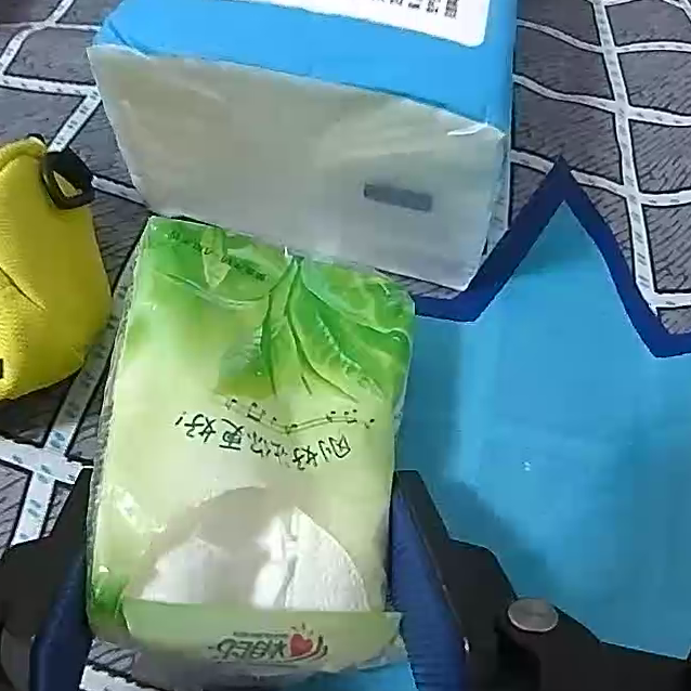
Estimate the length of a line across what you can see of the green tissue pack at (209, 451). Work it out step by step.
Physical span ~ 4.6 cm
Edge pixels: (104, 446), (392, 461)
Apparent span = sqrt((392 - 104)**2 + (461 - 446)**2) = 288 px
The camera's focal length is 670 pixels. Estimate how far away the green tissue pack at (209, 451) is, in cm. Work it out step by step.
Depth = focal length * physical span / apparent span = 670 * 4.6 / 288 = 10.7 cm
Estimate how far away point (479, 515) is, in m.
0.123
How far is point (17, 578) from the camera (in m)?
0.081
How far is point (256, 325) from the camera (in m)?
0.113
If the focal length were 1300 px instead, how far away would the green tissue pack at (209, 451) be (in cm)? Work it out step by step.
Depth = focal length * physical span / apparent span = 1300 * 4.6 / 288 = 20.8 cm
